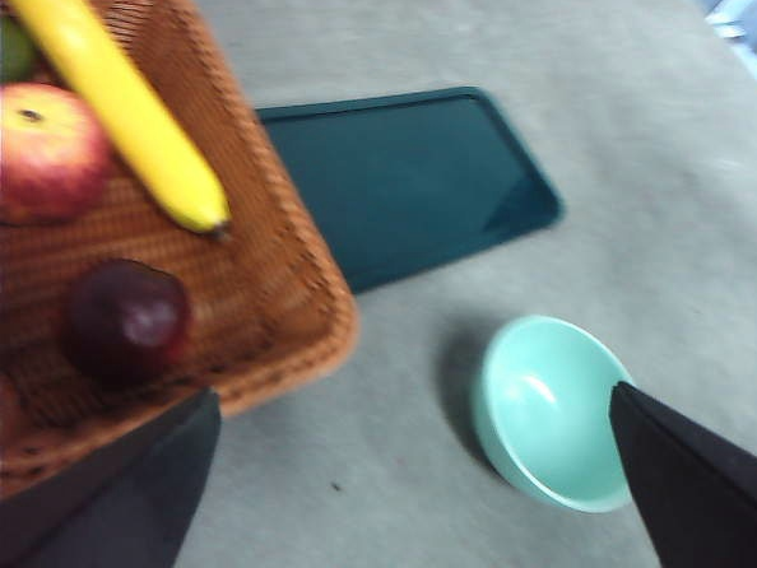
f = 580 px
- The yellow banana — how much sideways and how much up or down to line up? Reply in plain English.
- Needs 0.204 m to the left and 0.087 m up to point at the yellow banana.
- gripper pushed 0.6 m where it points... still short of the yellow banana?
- No
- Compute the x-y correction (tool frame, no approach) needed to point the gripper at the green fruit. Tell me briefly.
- I'd say 0.225 m to the left and 0.069 m up.
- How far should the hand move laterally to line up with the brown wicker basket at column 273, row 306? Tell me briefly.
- About 0.089 m to the left, I think.
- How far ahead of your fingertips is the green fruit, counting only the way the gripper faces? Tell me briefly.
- I'd say 0.240 m.
